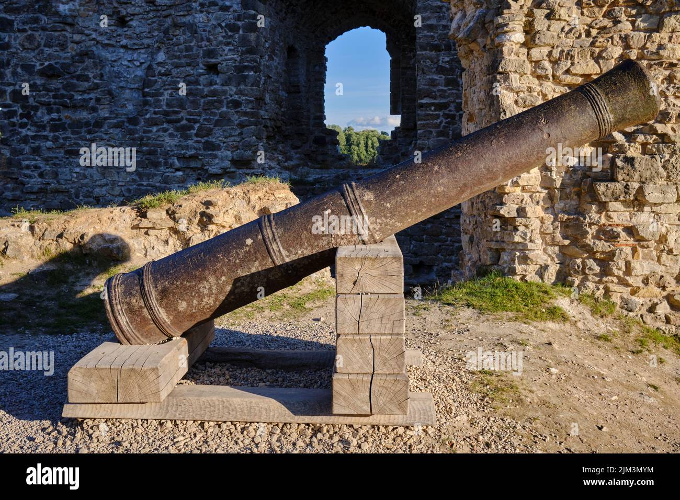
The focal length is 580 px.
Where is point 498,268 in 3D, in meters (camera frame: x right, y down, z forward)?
(1.71, 0.19, 6.22)

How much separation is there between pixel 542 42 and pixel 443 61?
17.3ft

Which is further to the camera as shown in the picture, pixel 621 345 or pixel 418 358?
pixel 621 345

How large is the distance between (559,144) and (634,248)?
2.67 meters

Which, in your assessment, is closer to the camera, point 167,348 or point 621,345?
point 167,348

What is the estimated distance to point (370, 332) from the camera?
10.9 ft

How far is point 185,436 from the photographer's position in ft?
11.5

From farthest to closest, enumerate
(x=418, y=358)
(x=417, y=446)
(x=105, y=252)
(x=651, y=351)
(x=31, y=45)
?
(x=31, y=45)
(x=105, y=252)
(x=651, y=351)
(x=418, y=358)
(x=417, y=446)

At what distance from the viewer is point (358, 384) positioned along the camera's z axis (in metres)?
3.36

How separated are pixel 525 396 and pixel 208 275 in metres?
2.34

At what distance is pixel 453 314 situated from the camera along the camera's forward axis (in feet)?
18.7

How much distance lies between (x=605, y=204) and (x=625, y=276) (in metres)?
0.76

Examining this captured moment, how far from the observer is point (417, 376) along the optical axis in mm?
4211

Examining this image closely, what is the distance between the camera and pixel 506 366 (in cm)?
450

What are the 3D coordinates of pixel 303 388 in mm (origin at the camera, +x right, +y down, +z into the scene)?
(-234, 882, 3664)

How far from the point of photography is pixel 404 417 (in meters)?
3.43

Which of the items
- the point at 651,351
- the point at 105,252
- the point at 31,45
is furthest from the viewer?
the point at 31,45

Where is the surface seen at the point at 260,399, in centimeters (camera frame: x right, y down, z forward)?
(-48, 91, 352)

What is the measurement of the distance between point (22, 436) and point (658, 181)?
19.4 feet

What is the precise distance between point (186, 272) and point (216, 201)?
3.90 m

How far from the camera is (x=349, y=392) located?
3363 millimetres

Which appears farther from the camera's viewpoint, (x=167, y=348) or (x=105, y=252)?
(x=105, y=252)

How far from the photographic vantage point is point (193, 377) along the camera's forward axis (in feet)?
14.5
